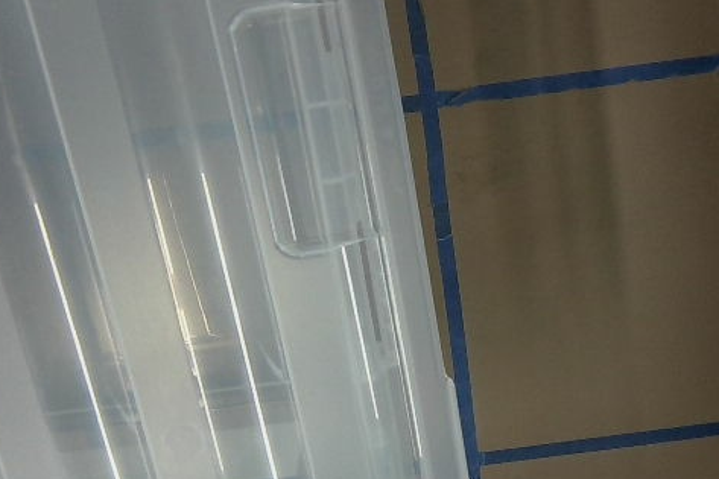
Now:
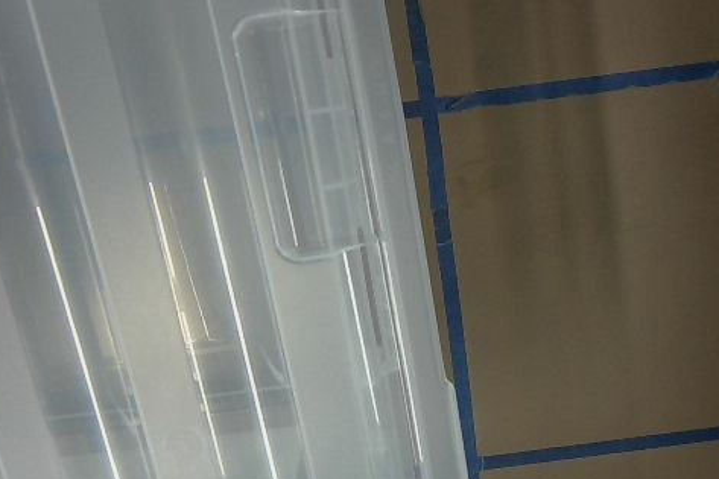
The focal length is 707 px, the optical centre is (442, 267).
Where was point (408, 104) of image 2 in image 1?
[407, 98]
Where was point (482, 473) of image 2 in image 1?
[483, 469]
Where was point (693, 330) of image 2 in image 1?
[694, 326]
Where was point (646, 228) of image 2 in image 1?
[647, 223]
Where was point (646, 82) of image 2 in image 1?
[647, 76]
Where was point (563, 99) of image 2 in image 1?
[563, 93]
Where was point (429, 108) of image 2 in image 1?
[429, 103]
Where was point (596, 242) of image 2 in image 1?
[597, 237]
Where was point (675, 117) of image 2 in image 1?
[676, 111]
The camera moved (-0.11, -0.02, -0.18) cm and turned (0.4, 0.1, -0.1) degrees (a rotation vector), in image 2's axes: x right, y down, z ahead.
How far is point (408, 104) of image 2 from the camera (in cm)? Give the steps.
Match in image 1: (407, 98)
Lens distortion: small
With the camera's turn undone = (407, 98) rotated by (-0.4, -0.1, 0.1) degrees = (406, 103)
Shift in x = 406 − 408 = -2 px, too small to triangulate
Depth ≈ 42.3 cm
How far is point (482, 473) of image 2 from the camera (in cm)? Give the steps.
Match in image 1: (483, 469)
Lens distortion: small
With the camera's turn undone = (483, 469) rotated by (-0.4, -0.1, 0.1) degrees = (481, 474)
Shift in x = 481 − 482 = -1 px, too small to triangulate
Depth ≈ 48.2 cm
